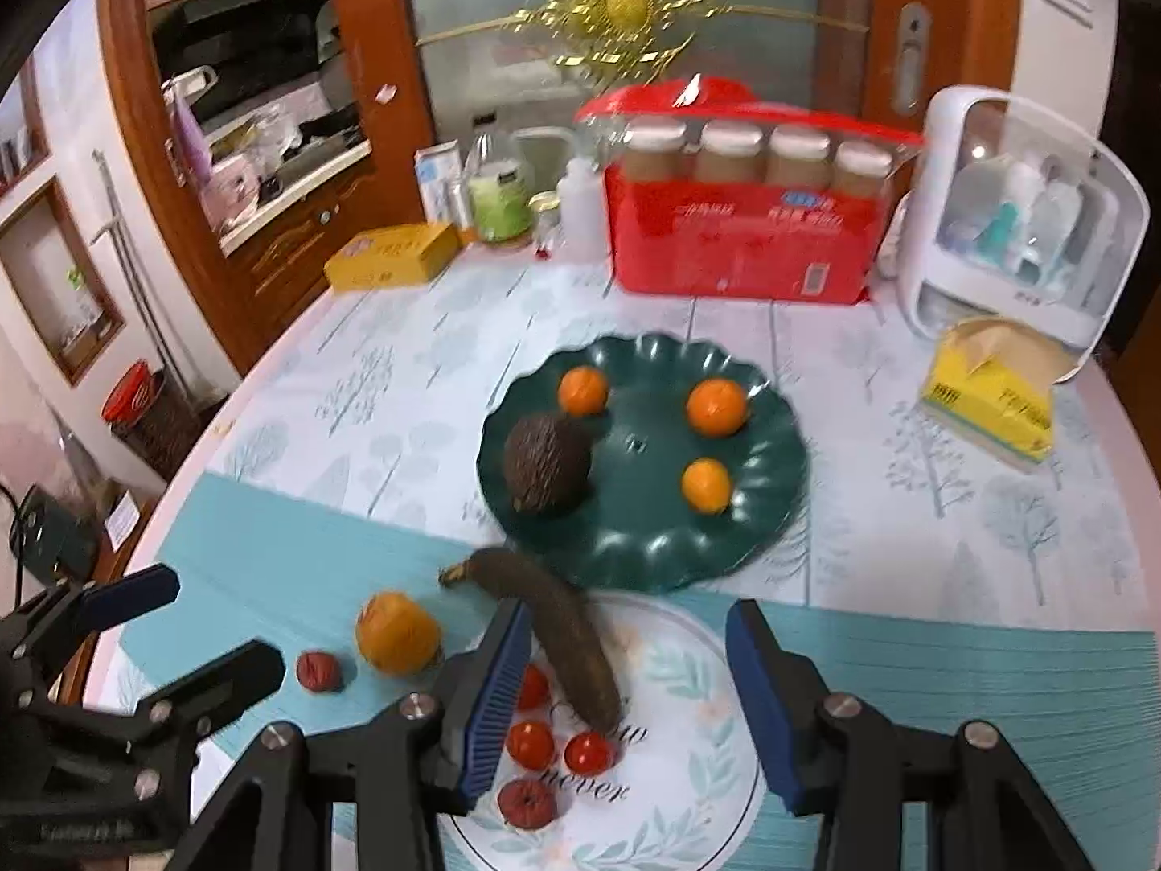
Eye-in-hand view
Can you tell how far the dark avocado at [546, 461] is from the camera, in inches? The depth is 12.4 inches.
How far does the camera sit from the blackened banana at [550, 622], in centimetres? The blackened banana at [550, 622] sits about 27.3 centimetres away.
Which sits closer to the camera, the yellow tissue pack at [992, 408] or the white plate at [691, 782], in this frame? The white plate is closest.
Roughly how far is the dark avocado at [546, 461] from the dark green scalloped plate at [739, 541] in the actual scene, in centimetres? Approximately 13.4 centimetres.
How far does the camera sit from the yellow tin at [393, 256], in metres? Around 0.542 metres.
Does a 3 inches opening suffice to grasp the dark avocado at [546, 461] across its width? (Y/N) Y
